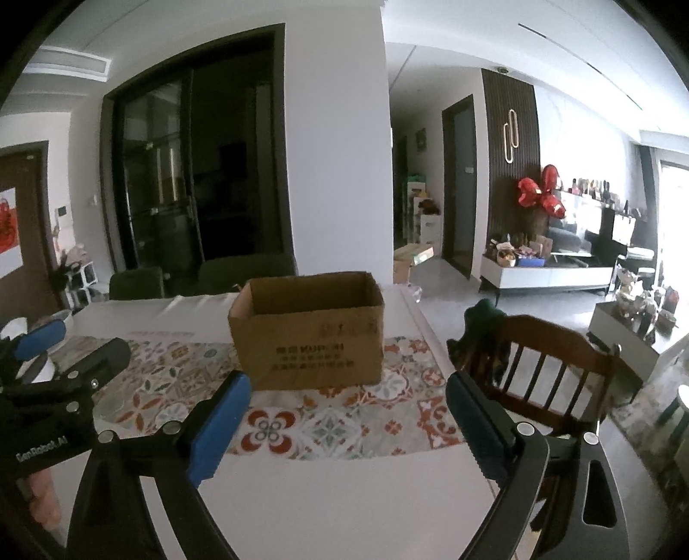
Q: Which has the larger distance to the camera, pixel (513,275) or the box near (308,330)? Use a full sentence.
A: For pixel (513,275) versus the box near (308,330), the deeper object is pixel (513,275).
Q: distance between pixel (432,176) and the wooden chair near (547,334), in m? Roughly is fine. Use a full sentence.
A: The direct distance between pixel (432,176) and the wooden chair near (547,334) works out to 3.8m.
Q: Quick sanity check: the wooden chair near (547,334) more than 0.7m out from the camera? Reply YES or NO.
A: NO
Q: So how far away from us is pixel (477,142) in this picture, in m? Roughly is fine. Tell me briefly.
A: In this image, the depth of pixel (477,142) is roughly 2.1m.
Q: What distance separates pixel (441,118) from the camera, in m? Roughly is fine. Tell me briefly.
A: The scene depth at pixel (441,118) is 2.8m.
